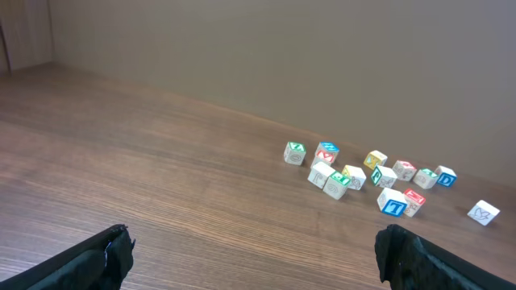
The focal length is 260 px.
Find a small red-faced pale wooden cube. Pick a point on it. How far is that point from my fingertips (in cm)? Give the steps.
Where the fingertips would meet: pixel (255, 238), depth ≈ 9.5 cm
Small red-faced pale wooden cube: pixel (414, 200), depth ≈ 41.6 cm
Ahead = object depth - fingertip depth = 41.6 - 9.5 = 32.1 cm
Right of the fingertips ≈ 25.1 cm
Down from the fingertips ≈ 5.3 cm
Total distance = √(ahead² + right² + down²) = √(32.1² + 25.1² + 5.3²) = 41.1 cm
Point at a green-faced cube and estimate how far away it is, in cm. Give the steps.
Pixel: (337, 184)
Edge pixels: (331, 195), (342, 174)
Apparent size = √((342 - 331)² + (195 - 174)²) = 24 px
Physical size ≈ 3.9 cm
Depth = focal length · physical size / apparent size = 260 · 3.9 / 24 = 42.2 cm
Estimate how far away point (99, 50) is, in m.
0.591
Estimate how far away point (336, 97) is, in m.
0.578
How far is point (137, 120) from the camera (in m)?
0.475
